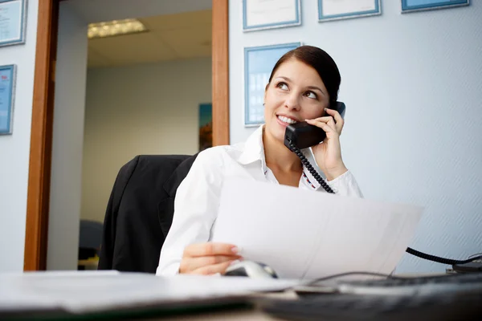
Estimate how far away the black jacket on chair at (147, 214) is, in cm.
101.3
